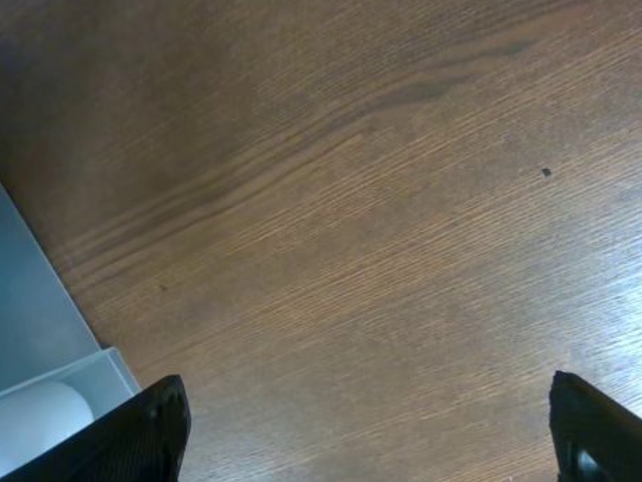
[request] How far does the TCP still need to travel forward to reach the level of the container at [20, 380]?
[reply] about 191 millimetres
[request] Lateral offset direction of the container at [20, 380] relative to the TCP: left or right?
[reply] left
